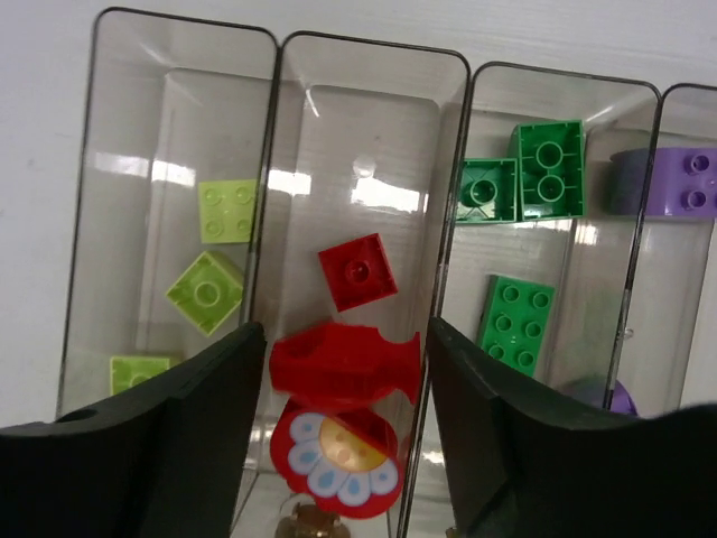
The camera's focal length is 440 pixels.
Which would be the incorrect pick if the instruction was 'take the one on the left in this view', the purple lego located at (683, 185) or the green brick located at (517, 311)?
the purple lego
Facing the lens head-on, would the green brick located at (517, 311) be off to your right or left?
left
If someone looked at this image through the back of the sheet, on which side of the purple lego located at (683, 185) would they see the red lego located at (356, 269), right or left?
right
